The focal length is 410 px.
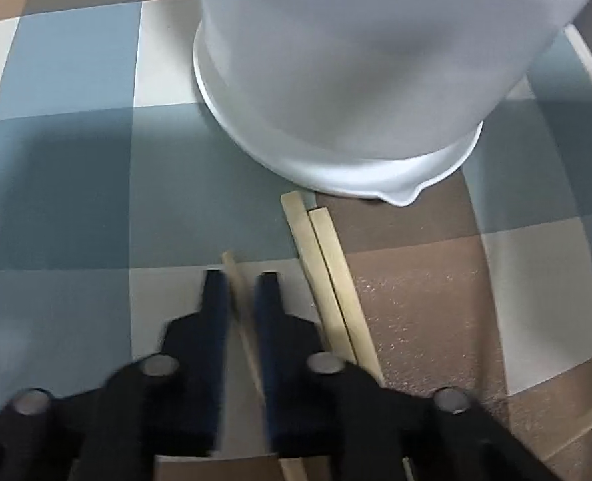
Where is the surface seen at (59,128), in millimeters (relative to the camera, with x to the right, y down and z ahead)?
(-90, -41, 134)

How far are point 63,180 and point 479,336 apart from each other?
0.16 meters

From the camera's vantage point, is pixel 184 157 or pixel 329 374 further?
pixel 184 157

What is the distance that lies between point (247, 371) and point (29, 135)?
11.9 cm

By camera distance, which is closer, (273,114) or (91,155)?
(273,114)

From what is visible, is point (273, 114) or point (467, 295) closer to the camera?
point (273, 114)

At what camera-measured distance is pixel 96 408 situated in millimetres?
64

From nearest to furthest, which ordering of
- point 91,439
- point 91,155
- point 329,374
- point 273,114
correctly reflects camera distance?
point 91,439
point 329,374
point 273,114
point 91,155

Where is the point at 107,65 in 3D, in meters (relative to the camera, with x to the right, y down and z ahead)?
(-0.077, -0.071, 0.145)

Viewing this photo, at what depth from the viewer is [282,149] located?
0.12 metres

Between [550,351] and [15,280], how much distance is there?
0.666 ft

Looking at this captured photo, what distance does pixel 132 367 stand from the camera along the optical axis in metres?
0.08

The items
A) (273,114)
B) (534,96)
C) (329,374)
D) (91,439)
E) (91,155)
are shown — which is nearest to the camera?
(91,439)

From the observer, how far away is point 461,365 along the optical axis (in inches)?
5.29

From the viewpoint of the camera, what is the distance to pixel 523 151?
0.17 m

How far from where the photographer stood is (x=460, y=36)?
65mm

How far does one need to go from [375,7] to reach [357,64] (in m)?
0.02

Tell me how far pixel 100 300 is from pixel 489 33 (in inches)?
5.04

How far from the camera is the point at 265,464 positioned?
0.12m

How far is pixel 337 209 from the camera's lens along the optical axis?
0.469 ft

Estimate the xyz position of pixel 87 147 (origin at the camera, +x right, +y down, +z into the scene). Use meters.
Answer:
(-0.076, -0.033, 0.134)

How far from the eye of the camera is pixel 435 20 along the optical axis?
6.2cm

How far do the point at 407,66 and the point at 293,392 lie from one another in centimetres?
6.9
